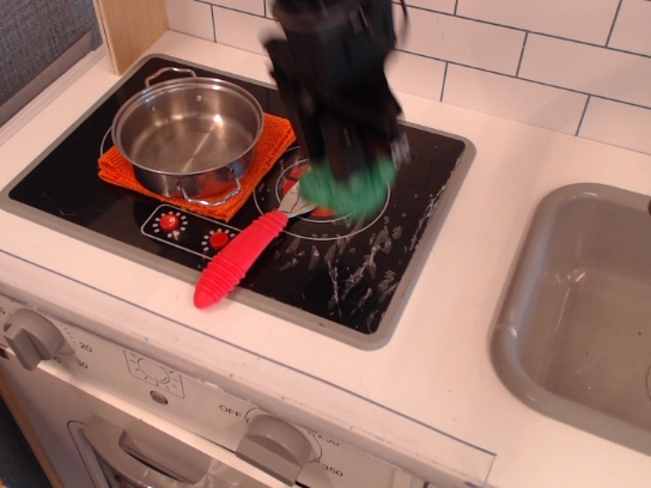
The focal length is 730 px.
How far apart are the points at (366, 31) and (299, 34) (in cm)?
3.3
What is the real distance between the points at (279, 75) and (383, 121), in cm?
9.1
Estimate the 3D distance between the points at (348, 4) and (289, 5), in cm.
2.7
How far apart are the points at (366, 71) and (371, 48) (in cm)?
1.2
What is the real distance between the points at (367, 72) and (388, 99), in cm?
2.5
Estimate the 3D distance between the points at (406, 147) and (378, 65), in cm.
4.5
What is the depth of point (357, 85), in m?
0.355
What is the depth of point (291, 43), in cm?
35.1
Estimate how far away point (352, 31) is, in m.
0.339
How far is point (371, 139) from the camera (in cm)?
35.4
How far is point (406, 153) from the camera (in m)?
0.353
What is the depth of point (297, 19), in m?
0.322
